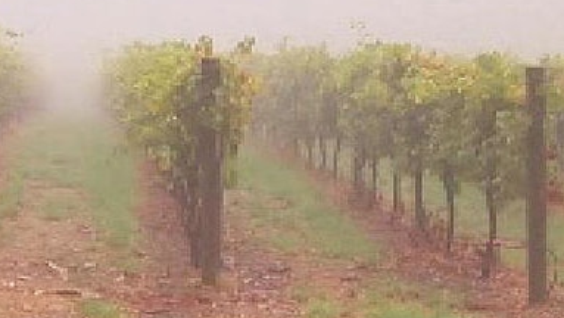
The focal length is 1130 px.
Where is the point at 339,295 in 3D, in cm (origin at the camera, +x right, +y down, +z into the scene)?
(104, 245, 2034)

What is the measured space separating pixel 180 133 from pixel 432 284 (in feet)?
18.4

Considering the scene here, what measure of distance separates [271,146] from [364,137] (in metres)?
22.8

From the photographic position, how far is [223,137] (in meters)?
20.9

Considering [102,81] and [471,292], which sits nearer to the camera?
[471,292]

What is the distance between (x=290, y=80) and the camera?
144 feet

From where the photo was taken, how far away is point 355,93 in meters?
28.9

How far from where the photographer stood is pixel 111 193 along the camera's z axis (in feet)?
108

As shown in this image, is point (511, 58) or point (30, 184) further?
point (30, 184)

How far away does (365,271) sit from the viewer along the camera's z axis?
22.8m

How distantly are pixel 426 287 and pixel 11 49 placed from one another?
3302 centimetres

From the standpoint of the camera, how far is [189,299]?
19.5 meters

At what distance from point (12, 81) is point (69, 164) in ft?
36.5

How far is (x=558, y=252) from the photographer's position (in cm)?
2565

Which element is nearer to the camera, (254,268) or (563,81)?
(254,268)

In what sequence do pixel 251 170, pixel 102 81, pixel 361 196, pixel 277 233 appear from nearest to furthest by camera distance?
pixel 277 233, pixel 361 196, pixel 251 170, pixel 102 81

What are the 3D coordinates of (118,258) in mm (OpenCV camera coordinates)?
(-3312, 2016, 23326)

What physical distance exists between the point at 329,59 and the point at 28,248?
18.7 metres

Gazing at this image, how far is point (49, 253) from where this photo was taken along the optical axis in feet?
76.5

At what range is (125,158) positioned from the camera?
4295 cm

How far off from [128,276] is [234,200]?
36.1ft

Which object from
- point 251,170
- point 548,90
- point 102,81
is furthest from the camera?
point 102,81

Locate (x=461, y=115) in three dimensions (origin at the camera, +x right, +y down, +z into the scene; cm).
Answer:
(363, -87, 2253)
